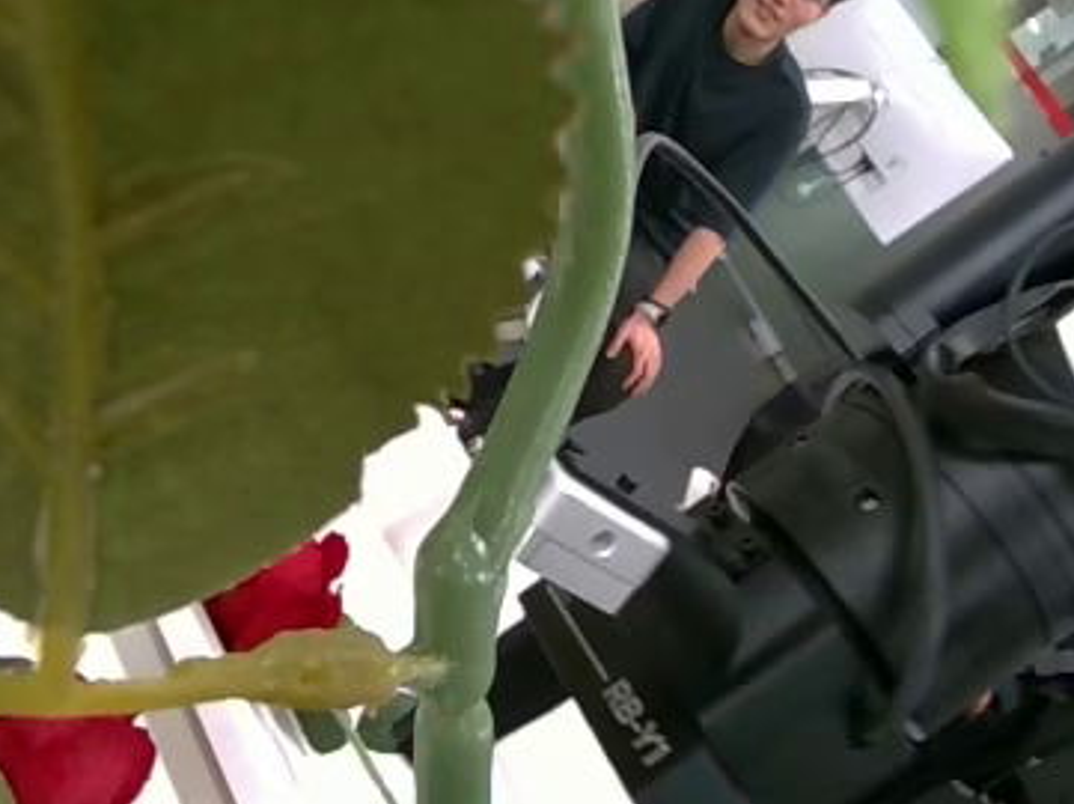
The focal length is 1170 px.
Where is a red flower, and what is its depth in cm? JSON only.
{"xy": [307, 585], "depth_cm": 58.9}
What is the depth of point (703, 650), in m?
0.30
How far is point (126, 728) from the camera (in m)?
0.47
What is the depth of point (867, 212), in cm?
359.5
